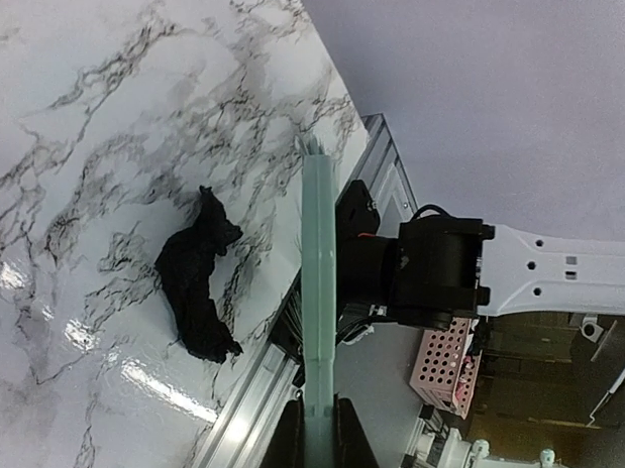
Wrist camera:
### Do you think the point at (102, 3) or the brush seen at (318, 281) is closer to the camera?
the brush seen at (318, 281)

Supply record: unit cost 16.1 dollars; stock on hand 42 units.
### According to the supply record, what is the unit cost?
The unit cost is 16.1 dollars.

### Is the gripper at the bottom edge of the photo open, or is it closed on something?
The gripper is closed on a long, slender object.

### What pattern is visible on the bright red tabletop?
The tabletop is not bright red; it is white with grey marble-like veining.

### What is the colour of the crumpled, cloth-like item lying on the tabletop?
Black

### Which has more distance from the camera: the point at (407, 30) or the point at (241, 280)?
the point at (407, 30)

### Pick the farther one: the point at (545, 418) or the pink perforated basket seen at (446, 367).
the point at (545, 418)

### The point at (51, 423) is how far from the camera, in centimetres?
about 12.5 cm

